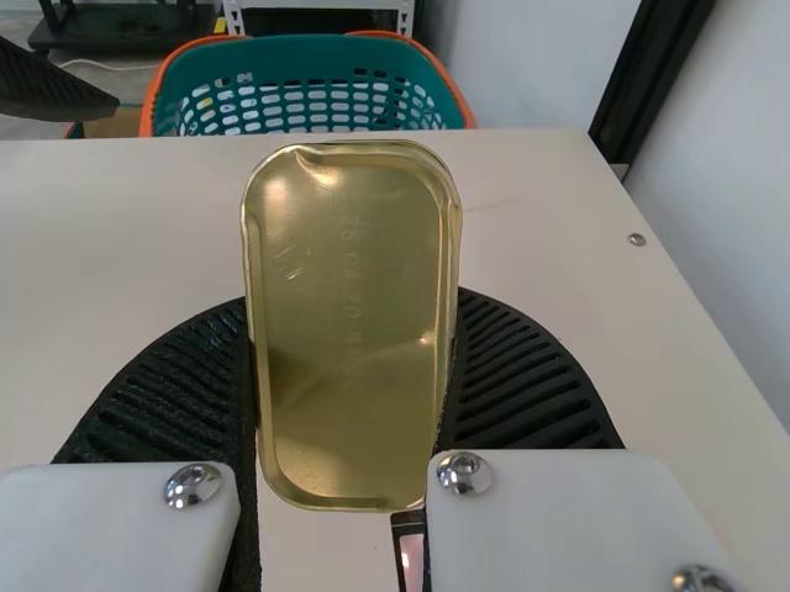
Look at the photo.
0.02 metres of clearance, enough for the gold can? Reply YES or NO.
NO.
